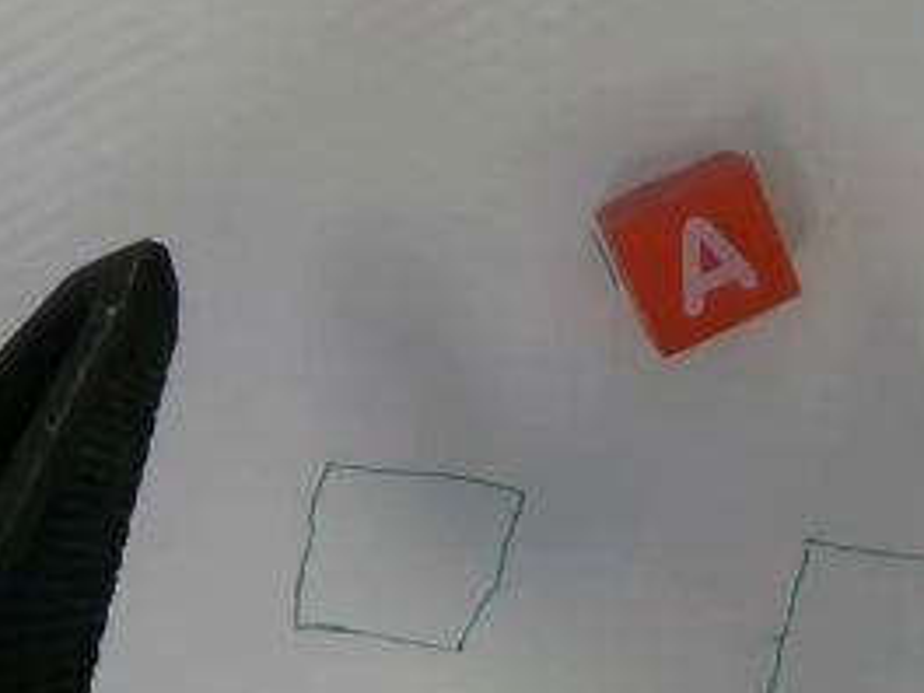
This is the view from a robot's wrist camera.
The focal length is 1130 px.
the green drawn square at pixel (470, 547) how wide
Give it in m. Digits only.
0.041

